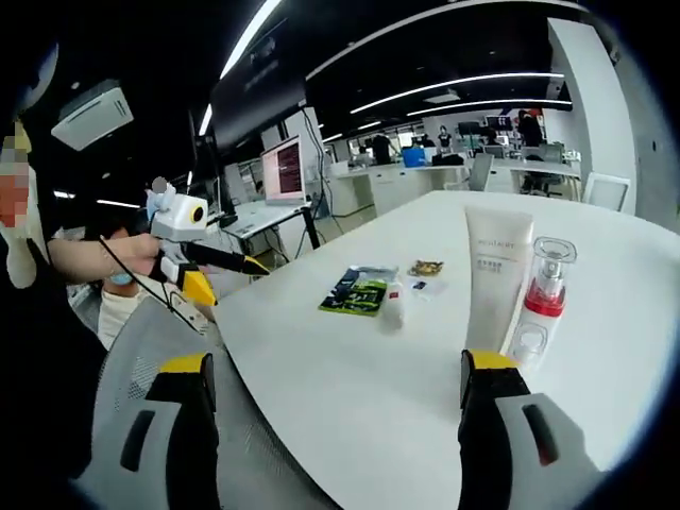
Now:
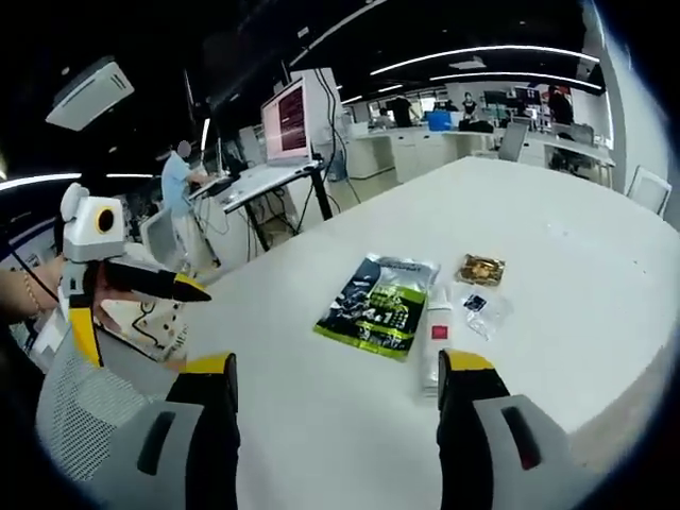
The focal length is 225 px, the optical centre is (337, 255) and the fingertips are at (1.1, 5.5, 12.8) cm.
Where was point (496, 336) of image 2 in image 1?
[433, 301]
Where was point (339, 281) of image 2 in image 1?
[331, 282]
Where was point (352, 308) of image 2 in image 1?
[341, 295]
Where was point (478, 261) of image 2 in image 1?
[425, 263]
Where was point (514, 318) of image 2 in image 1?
[449, 292]
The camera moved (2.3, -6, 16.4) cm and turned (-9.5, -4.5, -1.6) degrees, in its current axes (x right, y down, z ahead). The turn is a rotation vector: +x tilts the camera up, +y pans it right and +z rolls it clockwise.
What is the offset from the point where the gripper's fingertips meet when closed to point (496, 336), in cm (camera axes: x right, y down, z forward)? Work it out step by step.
Match in image 1: (433, 301)
Lens distortion: too large to triangulate
Estimated depth: about 17.7 cm
Right of the camera: about 16.4 cm
Down from the camera: about 8.3 cm
Offset = (right, down, depth) - fingertips = (16.4, 8.3, 17.7) - (1.1, 5.5, 12.8) = (15.3, 2.8, 4.9) cm
Between the fingers? no
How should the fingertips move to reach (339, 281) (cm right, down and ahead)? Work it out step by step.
Match in image 1: (331, 282)
Lens distortion: small
Without the rotation = (331, 282) rotated by (9.5, 4.5, 1.6) degrees = (348, 245)
Disparity in y = 245 - 281 = -36 px
Pixels from centre = 245 - 255 = -10 px
Depth = (focal length * move down - pixels from centre * move ahead) / disparity = (225 * (-6) - (-10) * 16.4) / (-36) = (-1350 - (-164)) / (-36) = -1186 / (-36) = 32.9 cm
Right of the camera: about 0.4 cm
Down from the camera: about 3.7 cm
Offset = (right, down, depth) - fingertips = (0.4, 3.7, 32.9) - (1.1, 5.5, 12.8) = (-0.7, -1.8, 20.1) cm
Between the fingers? no
